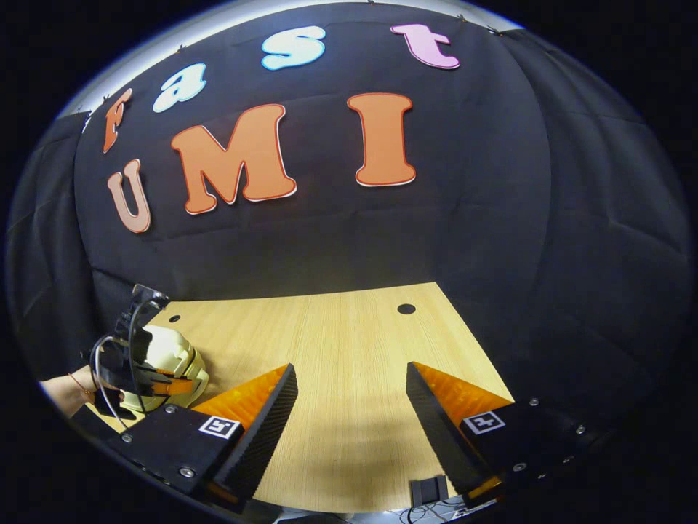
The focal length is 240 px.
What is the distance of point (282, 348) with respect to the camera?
1.787ft

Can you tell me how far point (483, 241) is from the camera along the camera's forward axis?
27.03 inches

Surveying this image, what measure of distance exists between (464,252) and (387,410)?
23.36 inches

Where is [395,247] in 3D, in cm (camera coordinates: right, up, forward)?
(14.3, 5.2, 70.0)

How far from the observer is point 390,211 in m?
0.636

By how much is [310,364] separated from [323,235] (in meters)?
0.396

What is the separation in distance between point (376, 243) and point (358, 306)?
0.224 m

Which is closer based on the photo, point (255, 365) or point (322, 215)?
point (255, 365)

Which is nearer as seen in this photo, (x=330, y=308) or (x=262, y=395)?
(x=262, y=395)

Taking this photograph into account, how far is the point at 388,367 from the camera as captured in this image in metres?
0.459

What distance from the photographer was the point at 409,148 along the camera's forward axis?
0.539 meters

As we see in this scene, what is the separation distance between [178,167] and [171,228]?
240 millimetres

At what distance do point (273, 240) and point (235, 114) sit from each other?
440mm

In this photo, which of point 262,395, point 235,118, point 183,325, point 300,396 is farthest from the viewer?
point 183,325

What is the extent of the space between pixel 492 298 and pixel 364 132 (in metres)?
0.733

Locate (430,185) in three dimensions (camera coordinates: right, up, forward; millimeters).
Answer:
(229, 244, 595)

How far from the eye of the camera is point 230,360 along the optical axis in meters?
0.498

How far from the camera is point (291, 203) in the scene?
1.986 ft

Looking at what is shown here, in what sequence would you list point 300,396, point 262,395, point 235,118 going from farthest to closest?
point 235,118 > point 300,396 > point 262,395

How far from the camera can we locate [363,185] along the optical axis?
1.940 ft

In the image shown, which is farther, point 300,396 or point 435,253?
point 435,253

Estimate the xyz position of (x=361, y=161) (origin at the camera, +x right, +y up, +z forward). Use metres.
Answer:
(0.034, 0.294, 0.555)

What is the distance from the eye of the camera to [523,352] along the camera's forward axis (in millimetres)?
674
